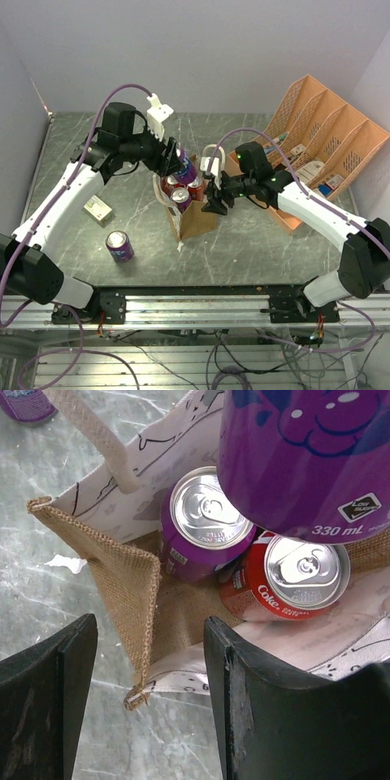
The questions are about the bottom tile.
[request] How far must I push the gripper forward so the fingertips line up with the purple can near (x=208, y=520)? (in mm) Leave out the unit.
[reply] 73
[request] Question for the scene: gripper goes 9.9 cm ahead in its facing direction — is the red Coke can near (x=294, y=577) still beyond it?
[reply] nope
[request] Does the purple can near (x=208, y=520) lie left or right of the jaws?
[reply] right
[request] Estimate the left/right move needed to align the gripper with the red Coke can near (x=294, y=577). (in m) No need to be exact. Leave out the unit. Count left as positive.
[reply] -0.08
